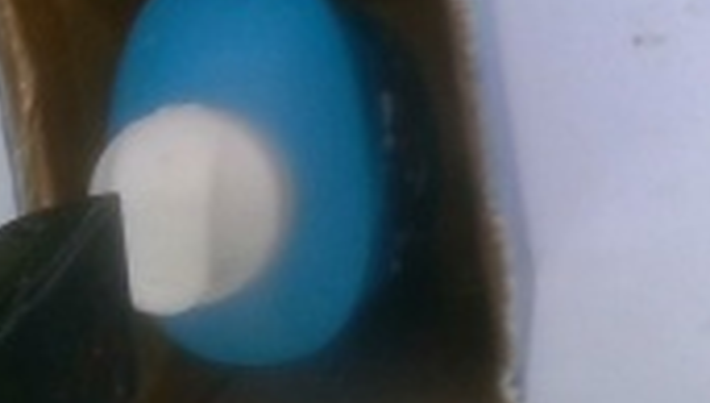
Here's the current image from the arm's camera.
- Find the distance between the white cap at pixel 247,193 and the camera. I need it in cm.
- roughly 16.2 cm
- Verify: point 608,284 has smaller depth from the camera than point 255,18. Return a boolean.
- false
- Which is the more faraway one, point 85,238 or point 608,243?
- point 608,243
